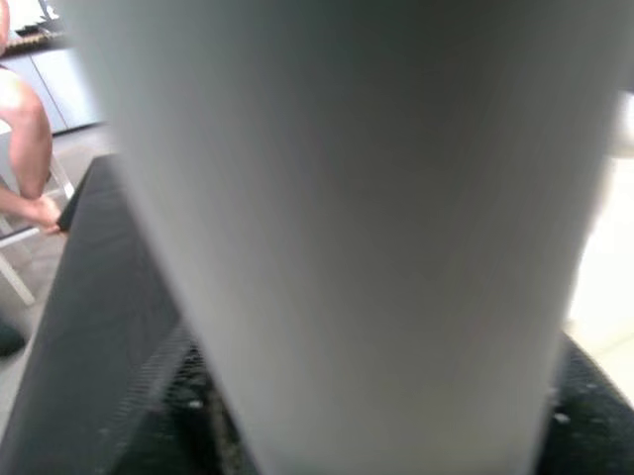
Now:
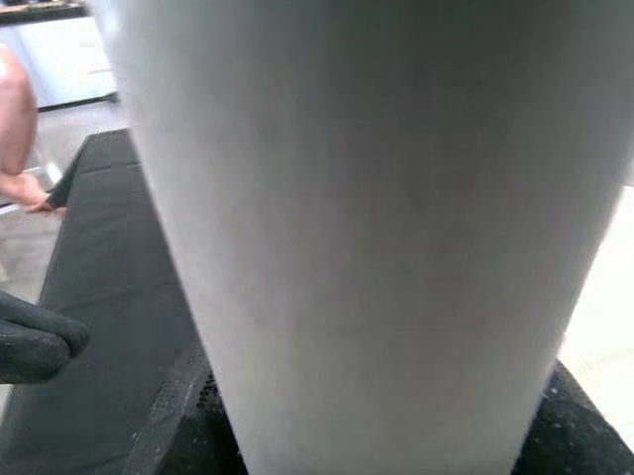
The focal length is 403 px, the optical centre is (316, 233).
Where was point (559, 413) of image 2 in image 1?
on the gripper
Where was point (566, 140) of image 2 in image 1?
out of view
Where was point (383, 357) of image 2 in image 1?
out of view
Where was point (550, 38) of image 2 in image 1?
out of view
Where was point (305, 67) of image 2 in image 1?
out of view
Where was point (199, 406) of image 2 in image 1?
on the gripper
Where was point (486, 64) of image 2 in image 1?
out of view
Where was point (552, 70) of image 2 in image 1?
out of view
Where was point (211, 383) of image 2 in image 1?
on the gripper
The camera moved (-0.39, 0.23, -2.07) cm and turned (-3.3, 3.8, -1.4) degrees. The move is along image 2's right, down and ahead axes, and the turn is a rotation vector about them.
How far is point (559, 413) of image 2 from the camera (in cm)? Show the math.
In image 1: it moves with the camera, so can't triangulate
Depth ~ 6.0 cm
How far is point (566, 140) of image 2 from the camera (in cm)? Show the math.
In image 1: out of view, so can't triangulate
Depth ~ 4.0 cm
